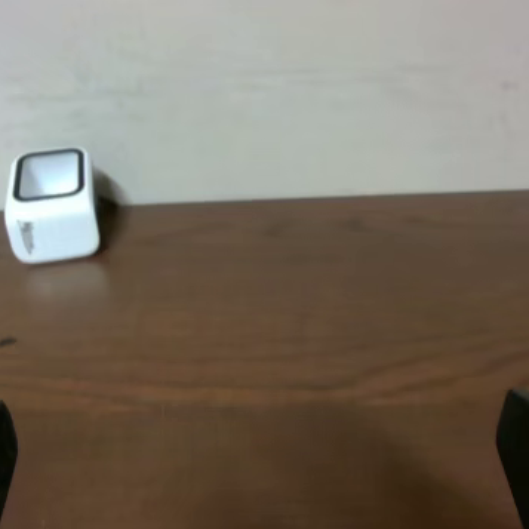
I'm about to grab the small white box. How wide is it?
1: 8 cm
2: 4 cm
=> 1
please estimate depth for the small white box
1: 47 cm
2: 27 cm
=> 1
